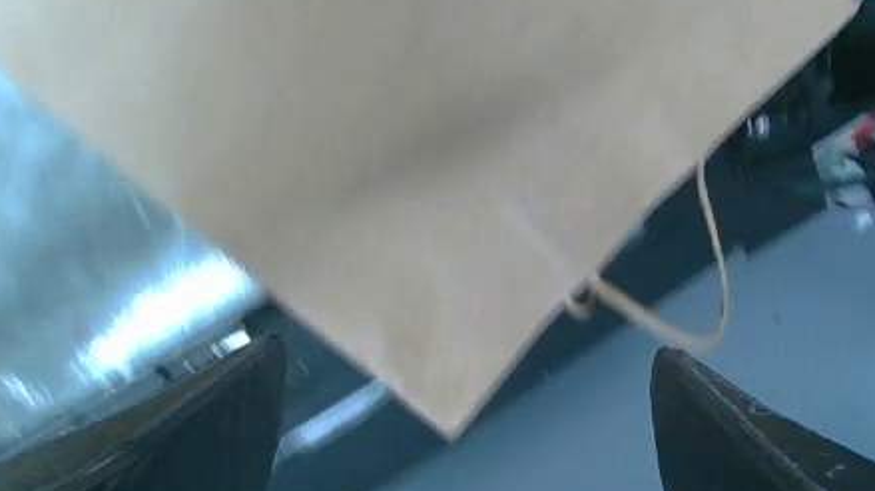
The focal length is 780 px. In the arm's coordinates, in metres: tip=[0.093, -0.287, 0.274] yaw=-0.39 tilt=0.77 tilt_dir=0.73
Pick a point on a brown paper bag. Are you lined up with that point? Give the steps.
Brown paper bag: at (409, 32)
Going straight down, the gripper lands at: (325, 234)
Offset right in the picture ≈ 0.032 m
Offset up in the picture ≈ 0.073 m
Picture right, in the arm's axes = (cos(yaw), sin(yaw)) = (cos(-0.39), sin(-0.39)) = (0.925, -0.380)
Picture up, in the arm's axes = (-sin(yaw), cos(yaw)) = (0.380, 0.925)
Move = offset right × picture right + offset up × picture up = 0.032 × (0.925, -0.380) + 0.073 × (0.380, 0.925) = (0.057, 0.055) m
Goal = tip + move = (0.093, -0.287) + (0.057, 0.055) = (0.150, -0.232) m
Distance to move = √(0.057² + 0.055²) = 0.079 m
Lined up (within 0.02 m)? 0.079 ≥ 0.02, so no
